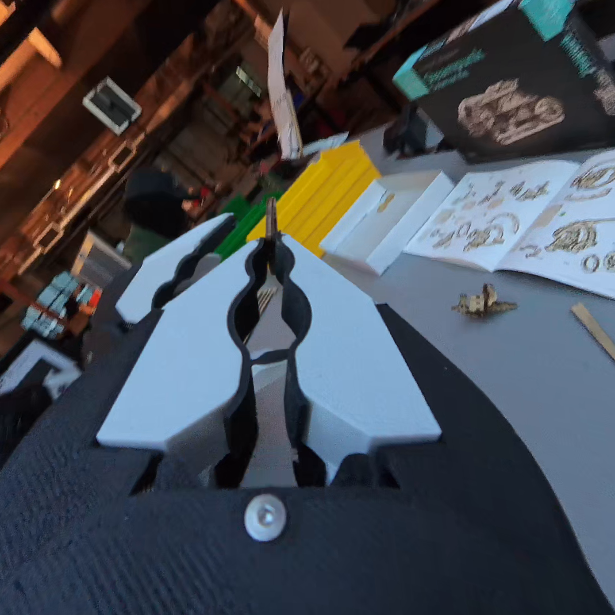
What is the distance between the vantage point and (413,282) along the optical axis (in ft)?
1.49

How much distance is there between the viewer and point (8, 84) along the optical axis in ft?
12.39

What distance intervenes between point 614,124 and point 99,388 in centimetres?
45.6

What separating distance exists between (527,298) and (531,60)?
215 millimetres

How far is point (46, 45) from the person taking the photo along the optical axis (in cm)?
332.5

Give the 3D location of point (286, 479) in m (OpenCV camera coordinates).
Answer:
(-0.027, 0.180, 0.405)

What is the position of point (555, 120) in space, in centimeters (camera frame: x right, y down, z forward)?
(24.7, -19.2, 36.7)

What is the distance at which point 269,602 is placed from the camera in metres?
0.05

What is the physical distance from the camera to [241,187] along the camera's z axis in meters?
2.31

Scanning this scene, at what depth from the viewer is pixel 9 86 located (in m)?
3.80

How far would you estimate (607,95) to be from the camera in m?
0.32

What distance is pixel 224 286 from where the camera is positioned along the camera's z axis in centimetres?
10.2

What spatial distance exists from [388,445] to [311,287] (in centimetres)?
4.8

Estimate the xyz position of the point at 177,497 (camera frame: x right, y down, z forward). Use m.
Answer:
(-0.020, 0.027, 0.054)

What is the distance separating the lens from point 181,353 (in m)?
0.08

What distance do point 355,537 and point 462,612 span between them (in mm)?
13
